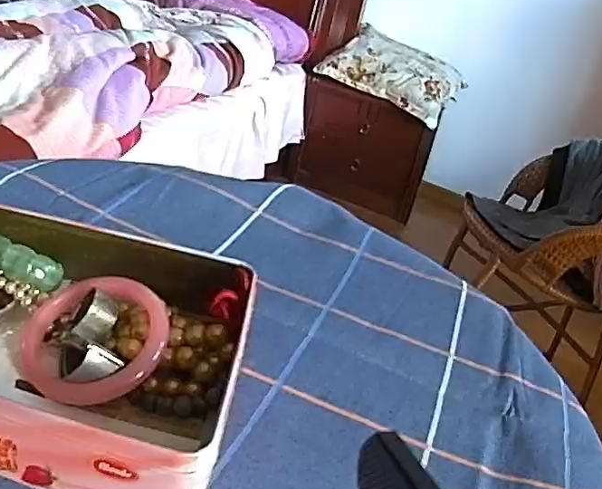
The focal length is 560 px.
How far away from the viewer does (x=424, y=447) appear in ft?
0.928

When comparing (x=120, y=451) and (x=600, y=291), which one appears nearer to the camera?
(x=120, y=451)

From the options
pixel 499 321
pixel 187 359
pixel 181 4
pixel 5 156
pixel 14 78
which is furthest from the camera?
pixel 181 4

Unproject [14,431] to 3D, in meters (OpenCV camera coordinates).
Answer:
(-0.105, 0.071, 0.180)

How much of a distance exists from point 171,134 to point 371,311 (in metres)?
0.876

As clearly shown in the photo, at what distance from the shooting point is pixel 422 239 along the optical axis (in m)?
2.126

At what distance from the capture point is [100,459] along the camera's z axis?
7.18 inches

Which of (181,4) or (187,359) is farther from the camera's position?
(181,4)

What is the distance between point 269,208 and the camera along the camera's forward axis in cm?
47.3

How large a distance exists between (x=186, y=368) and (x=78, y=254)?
0.108 m

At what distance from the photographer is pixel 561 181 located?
136.9 centimetres

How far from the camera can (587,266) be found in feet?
3.444

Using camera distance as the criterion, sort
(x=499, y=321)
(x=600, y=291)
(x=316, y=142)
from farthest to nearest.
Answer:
(x=316, y=142)
(x=600, y=291)
(x=499, y=321)

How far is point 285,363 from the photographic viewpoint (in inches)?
12.45

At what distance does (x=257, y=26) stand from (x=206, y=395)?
5.918ft

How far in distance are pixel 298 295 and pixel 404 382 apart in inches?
3.82

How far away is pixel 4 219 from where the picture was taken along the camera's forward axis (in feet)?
0.995

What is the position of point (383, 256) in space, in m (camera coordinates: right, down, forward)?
(0.068, 0.009, 0.453)

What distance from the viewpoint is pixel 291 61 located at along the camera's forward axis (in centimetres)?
200.6

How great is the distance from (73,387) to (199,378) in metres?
0.061

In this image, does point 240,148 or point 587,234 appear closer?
point 587,234

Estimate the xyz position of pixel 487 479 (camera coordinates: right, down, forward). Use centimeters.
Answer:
(10.8, 12.0, 27.0)

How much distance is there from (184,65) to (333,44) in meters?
1.048
